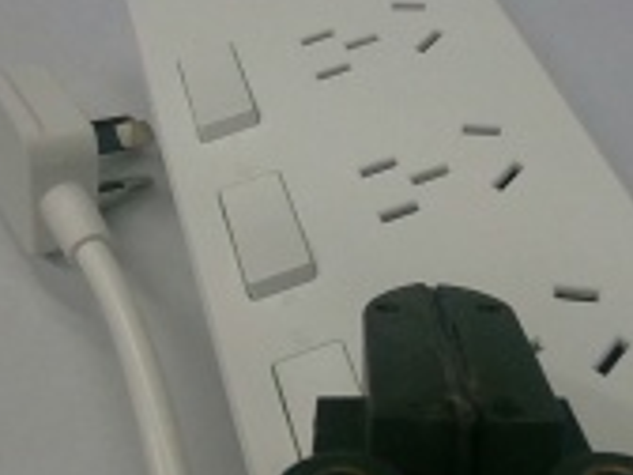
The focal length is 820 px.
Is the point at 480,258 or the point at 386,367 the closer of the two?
the point at 386,367

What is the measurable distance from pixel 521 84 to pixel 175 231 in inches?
3.57

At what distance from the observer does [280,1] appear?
212 mm

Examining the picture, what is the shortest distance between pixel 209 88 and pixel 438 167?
0.195 ft

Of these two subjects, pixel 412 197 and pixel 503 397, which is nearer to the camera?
pixel 503 397

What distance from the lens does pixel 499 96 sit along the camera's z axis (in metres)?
0.182

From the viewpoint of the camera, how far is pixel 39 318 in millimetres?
199

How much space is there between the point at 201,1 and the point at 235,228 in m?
0.075

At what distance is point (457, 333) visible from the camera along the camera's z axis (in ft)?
0.296

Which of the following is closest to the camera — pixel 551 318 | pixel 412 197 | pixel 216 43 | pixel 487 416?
pixel 487 416

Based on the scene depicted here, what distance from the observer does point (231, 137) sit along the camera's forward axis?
0.618 feet

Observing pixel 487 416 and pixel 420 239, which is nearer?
pixel 487 416

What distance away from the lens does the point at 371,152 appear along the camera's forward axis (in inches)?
7.02

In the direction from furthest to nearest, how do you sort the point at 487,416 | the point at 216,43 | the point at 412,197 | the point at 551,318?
1. the point at 216,43
2. the point at 412,197
3. the point at 551,318
4. the point at 487,416

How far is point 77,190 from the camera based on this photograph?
18.9 cm

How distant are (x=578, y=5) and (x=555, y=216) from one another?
9.7 cm

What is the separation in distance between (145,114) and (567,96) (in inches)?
4.47

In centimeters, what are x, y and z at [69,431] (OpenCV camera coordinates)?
(-5.4, 4.3, 17.9)

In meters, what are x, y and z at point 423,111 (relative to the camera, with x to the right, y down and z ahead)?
(0.024, -0.028, 0.183)

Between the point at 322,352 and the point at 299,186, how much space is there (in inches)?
1.61

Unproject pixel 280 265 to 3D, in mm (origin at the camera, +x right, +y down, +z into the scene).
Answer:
(-7, 6, 162)

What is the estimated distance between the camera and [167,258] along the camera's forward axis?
20.4 centimetres

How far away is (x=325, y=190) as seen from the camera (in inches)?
6.86
